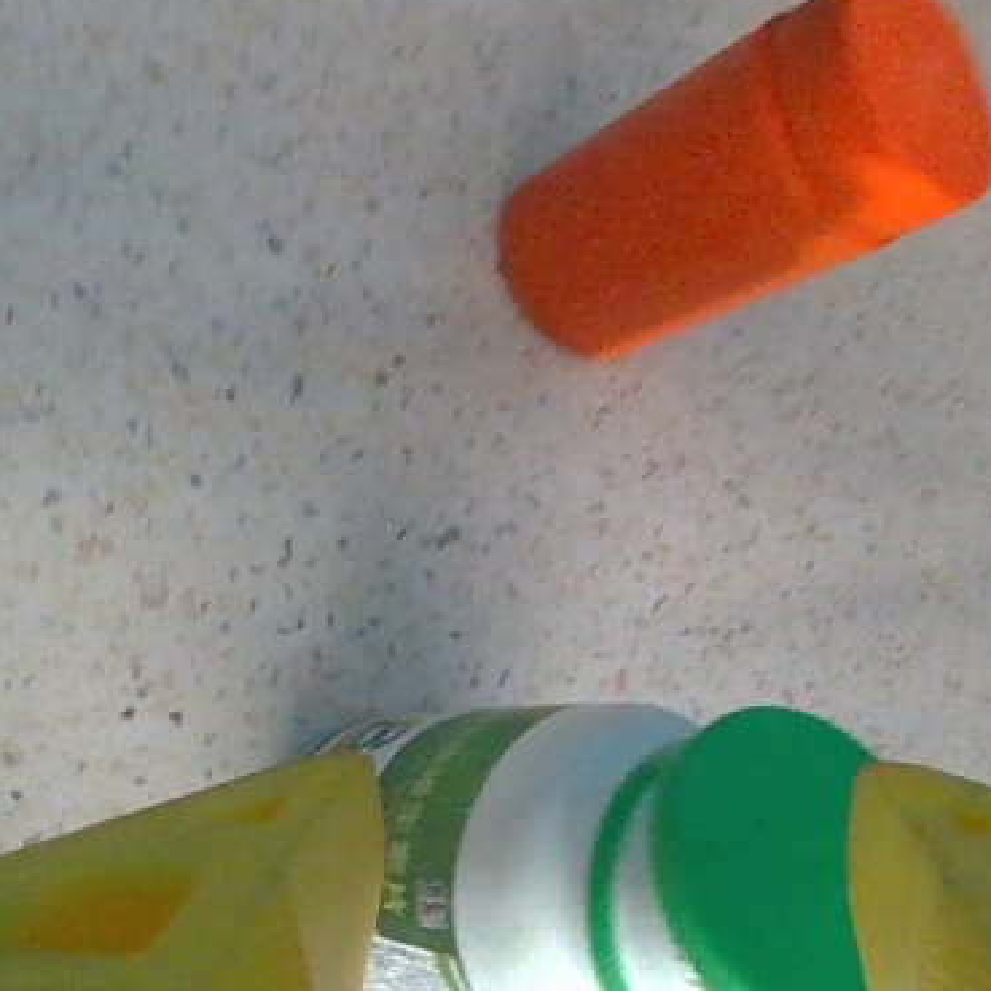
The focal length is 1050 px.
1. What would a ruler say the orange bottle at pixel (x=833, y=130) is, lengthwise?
116 mm.
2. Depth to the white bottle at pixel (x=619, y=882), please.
About 127 mm from the camera.
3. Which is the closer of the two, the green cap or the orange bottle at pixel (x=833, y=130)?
Going with the green cap.
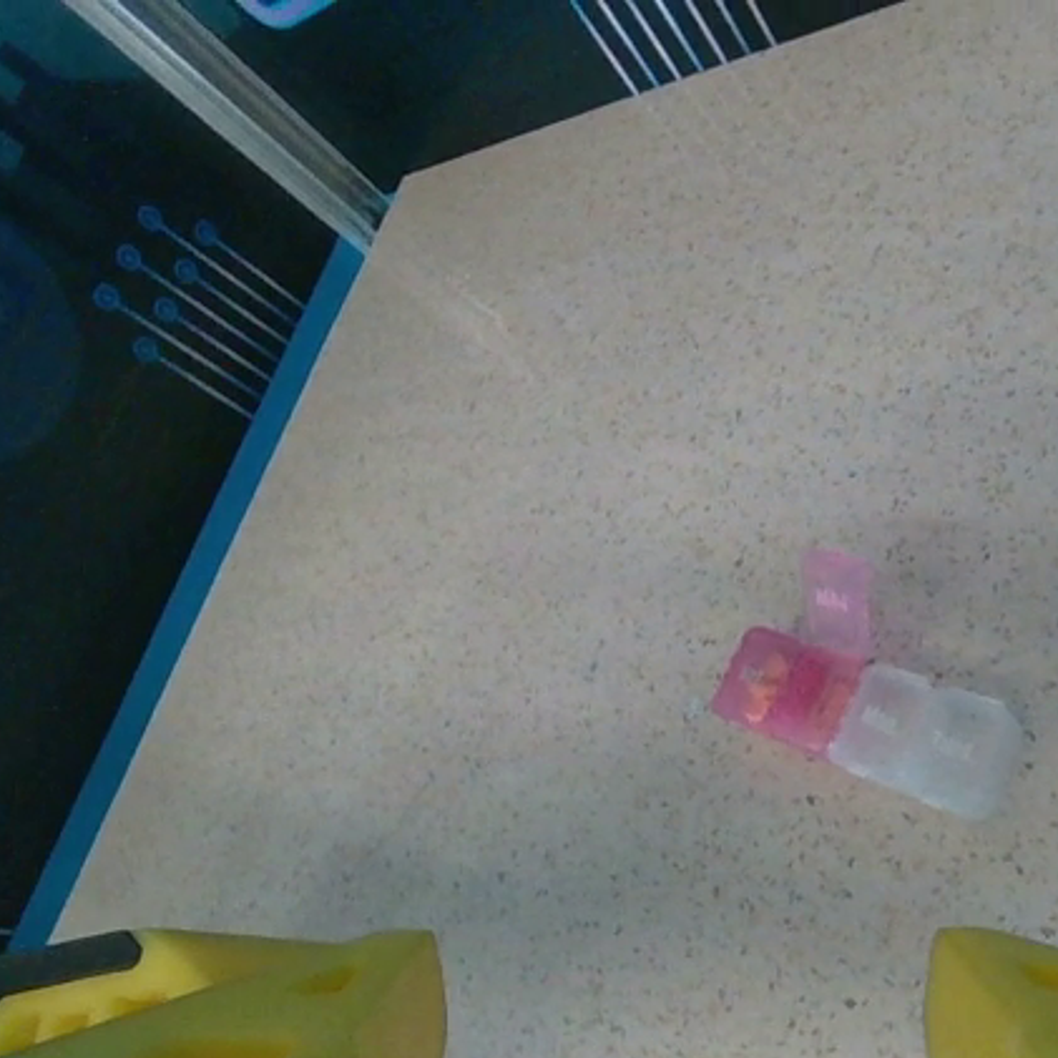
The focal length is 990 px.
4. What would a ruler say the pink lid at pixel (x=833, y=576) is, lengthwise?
39 mm.
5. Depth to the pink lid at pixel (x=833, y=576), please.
About 358 mm from the camera.
